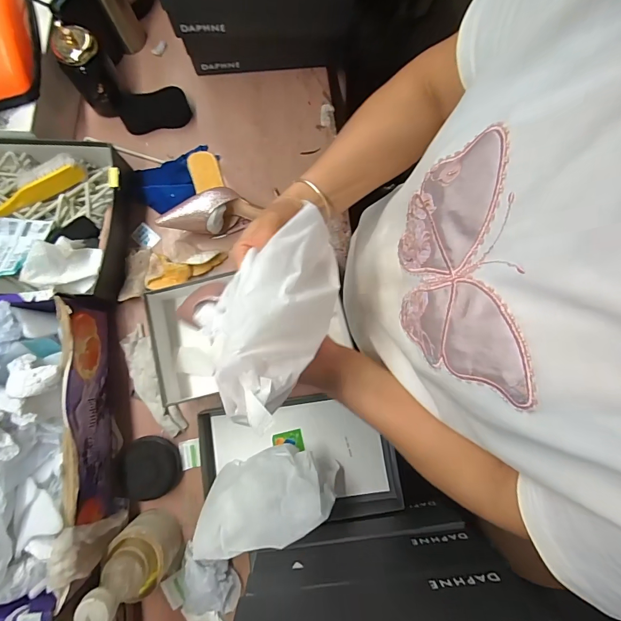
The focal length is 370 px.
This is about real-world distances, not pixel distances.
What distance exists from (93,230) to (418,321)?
1.717ft

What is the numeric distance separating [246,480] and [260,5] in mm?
717

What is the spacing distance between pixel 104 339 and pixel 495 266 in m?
0.591

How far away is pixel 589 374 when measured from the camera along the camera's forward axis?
20.8 centimetres

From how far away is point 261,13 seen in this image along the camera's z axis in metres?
0.554

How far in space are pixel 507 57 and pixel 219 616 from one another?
77.6 cm

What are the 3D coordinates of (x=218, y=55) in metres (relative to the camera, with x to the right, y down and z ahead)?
(-0.169, -0.468, 0.645)

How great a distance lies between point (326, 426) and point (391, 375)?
27.9cm

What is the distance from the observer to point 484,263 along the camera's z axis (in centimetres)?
26.2

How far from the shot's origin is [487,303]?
10.19 inches

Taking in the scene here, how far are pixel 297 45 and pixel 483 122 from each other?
1.736 ft

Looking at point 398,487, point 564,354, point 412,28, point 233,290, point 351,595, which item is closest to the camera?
point 564,354

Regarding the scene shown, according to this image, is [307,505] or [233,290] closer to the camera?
[233,290]

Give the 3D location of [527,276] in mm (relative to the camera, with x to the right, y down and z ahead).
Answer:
(134, -22, 234)

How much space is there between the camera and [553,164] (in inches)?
8.38

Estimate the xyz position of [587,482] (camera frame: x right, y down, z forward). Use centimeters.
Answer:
(15.9, 9.8, 22.6)

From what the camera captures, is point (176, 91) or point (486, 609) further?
point (176, 91)

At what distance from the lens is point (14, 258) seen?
21.54 inches

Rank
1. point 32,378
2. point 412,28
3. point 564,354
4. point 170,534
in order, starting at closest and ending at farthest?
point 564,354 < point 32,378 < point 170,534 < point 412,28

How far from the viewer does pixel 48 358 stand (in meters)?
0.509

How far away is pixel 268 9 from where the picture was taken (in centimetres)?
54.7

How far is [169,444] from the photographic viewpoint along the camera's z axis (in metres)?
0.609

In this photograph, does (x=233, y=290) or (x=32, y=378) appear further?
(x=32, y=378)
